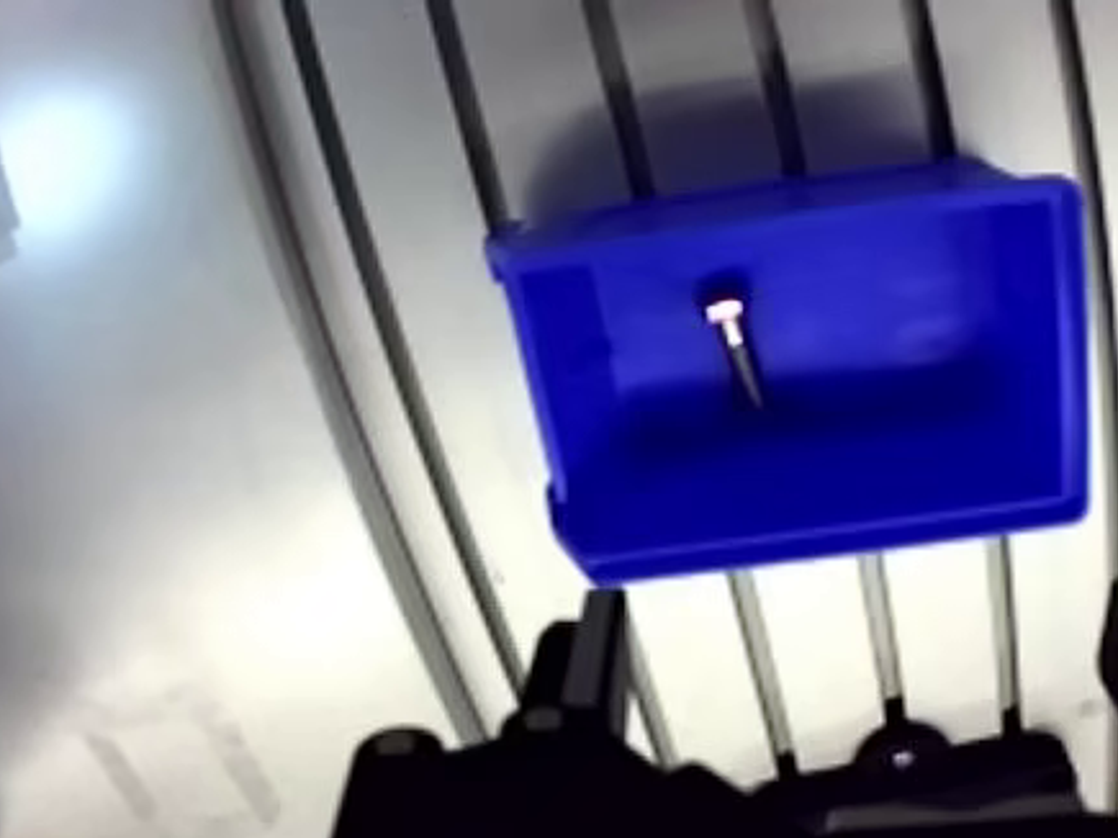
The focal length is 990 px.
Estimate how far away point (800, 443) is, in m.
0.334
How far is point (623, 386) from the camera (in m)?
0.341
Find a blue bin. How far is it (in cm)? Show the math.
Position in the image: (908, 271)
Edge pixels: (536, 402), (1084, 335)
Size in the image = sqrt((1084 - 536)^2 + (402 - 335)^2) = 552 px
Real size: about 16.7 cm
Depth = focal length * real size / size in the image = 990 * 16.7 / 552 = 30.0 cm
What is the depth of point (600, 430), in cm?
33.5
